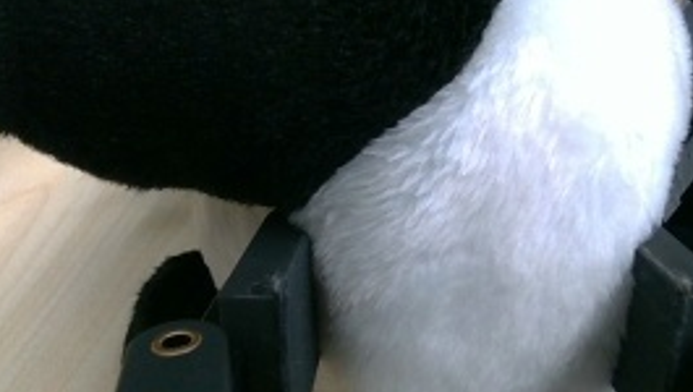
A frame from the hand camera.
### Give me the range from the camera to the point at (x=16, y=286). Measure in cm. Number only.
19.3

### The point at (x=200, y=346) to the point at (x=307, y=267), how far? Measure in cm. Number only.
2.1

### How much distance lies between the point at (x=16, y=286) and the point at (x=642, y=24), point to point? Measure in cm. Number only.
19.5

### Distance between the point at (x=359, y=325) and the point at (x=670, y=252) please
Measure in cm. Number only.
4.6

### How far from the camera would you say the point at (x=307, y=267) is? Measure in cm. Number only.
8.4

